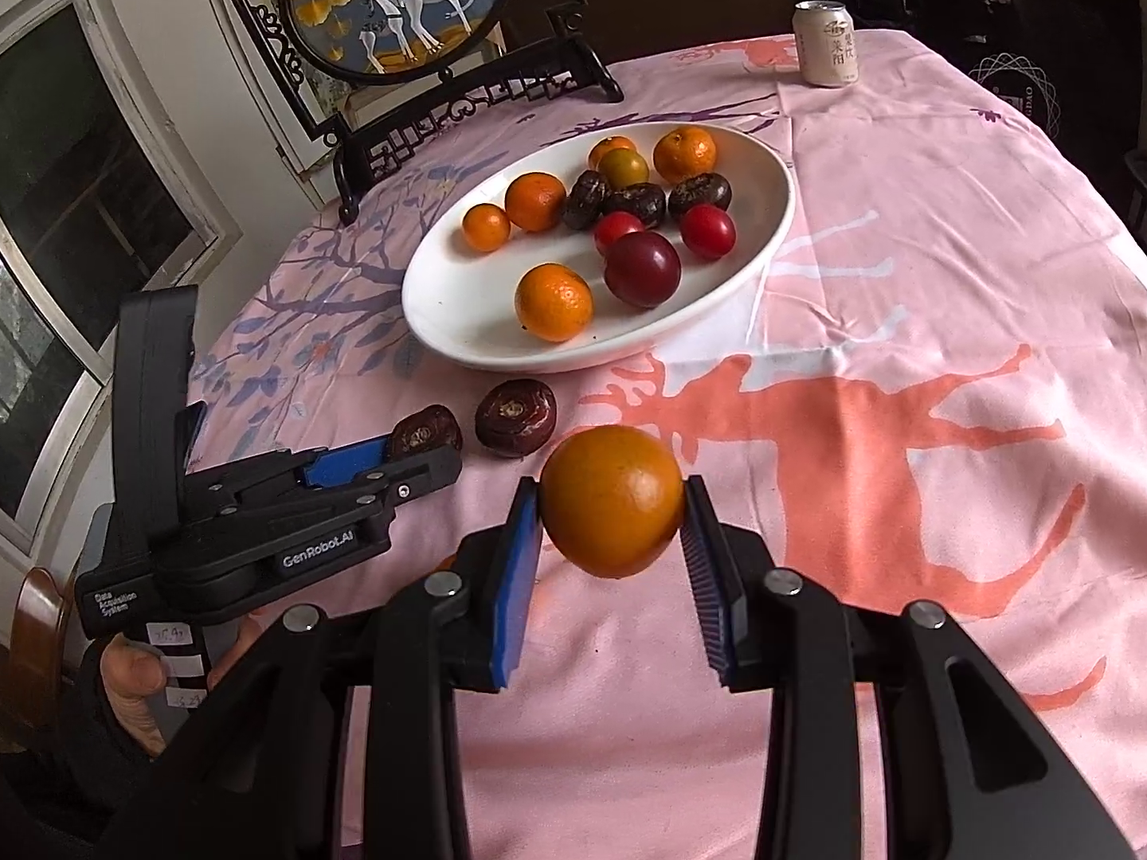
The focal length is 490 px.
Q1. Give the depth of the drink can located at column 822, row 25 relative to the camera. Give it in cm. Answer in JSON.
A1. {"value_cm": 36.1}

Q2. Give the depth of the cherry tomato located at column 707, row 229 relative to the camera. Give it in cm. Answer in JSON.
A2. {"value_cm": 25.4}

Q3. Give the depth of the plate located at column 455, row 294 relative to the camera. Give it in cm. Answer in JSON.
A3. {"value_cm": 31.7}

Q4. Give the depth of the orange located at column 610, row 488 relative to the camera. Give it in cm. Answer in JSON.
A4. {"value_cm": 10.6}

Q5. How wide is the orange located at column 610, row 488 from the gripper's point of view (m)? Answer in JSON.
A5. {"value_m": 0.034}

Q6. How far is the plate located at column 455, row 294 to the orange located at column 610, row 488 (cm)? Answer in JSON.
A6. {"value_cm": 24.8}

